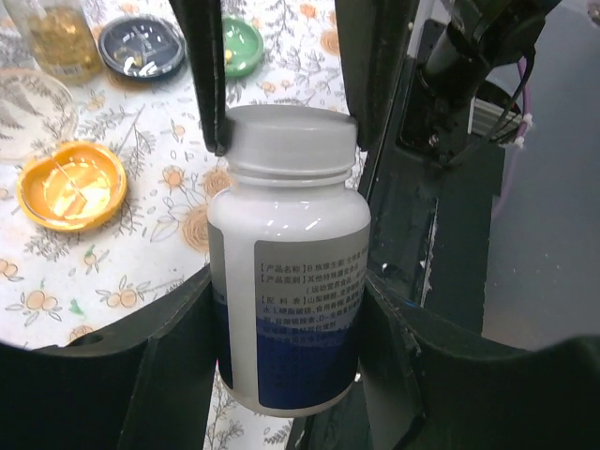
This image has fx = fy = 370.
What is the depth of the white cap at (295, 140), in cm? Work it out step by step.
Real size ≈ 3.3 cm
Endpoints: (231, 138), (355, 142)
Size in pixels = √((355 − 231)² + (142 − 138)²) = 124 px
Depth = focal length × real size ÷ size in pixels = 370 × 3.3 ÷ 124 = 9.8 cm
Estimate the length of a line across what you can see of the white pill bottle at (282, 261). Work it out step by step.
Real size ≈ 4.5 cm
Endpoints: (211, 261), (366, 261)
Size in pixels = 366 − 211 = 155 px
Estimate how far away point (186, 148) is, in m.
0.319
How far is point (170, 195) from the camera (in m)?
0.299
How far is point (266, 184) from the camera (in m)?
0.094
